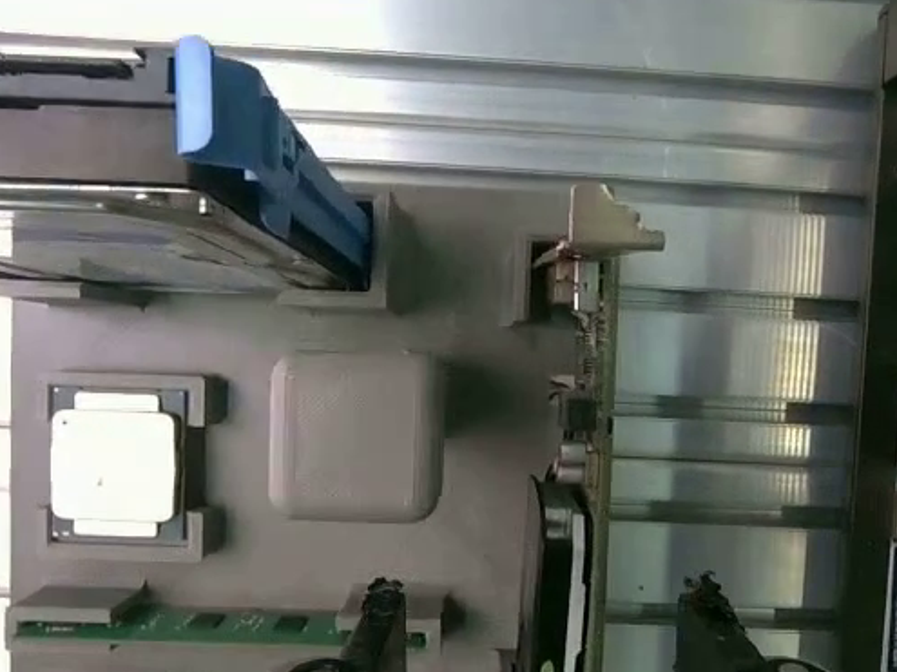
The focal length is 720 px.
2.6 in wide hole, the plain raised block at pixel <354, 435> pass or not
yep
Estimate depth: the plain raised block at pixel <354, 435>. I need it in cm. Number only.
11.9
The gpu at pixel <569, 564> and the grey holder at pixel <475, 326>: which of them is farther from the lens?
grey holder
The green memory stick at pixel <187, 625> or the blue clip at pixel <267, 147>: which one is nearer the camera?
blue clip
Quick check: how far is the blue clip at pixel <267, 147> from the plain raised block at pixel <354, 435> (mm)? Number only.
49
